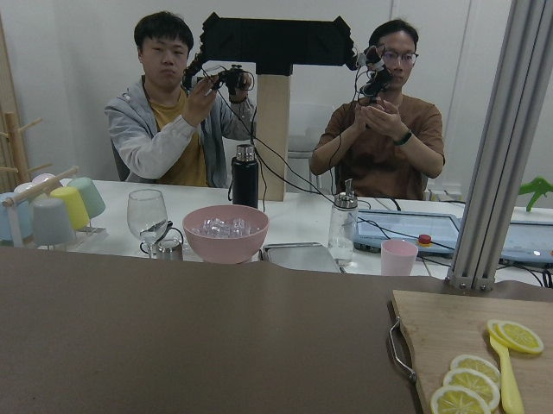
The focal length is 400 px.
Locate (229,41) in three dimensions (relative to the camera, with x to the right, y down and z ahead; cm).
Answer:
(-13.5, -47.6, 113.9)

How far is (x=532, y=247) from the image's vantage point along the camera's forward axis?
3.217 ft

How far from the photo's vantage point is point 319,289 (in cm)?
64.9

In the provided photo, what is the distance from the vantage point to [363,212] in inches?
45.15

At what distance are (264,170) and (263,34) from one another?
0.391m

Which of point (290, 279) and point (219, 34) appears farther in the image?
point (219, 34)

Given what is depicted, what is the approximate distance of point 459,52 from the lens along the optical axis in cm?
225.7

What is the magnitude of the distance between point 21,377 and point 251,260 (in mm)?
505

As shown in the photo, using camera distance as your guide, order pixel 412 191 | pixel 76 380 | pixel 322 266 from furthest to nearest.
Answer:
pixel 412 191 > pixel 322 266 > pixel 76 380

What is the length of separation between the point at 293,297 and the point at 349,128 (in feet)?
3.371

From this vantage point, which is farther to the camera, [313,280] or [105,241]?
[105,241]

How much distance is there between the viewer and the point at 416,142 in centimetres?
137.7

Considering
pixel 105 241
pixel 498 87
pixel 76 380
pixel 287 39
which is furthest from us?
pixel 287 39

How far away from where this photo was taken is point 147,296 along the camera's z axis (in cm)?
61.6

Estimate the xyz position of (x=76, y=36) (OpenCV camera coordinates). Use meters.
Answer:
(-1.181, -1.019, 2.359)

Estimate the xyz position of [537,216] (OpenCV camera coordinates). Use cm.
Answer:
(80.9, 2.1, 124.2)

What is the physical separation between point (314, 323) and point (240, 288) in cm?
13.6

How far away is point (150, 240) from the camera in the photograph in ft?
2.583

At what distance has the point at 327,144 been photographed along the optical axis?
157.4 centimetres

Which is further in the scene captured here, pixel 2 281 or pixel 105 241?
pixel 105 241

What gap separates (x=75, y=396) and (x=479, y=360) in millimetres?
468

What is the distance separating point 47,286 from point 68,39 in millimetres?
2248

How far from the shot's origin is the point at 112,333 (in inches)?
21.09
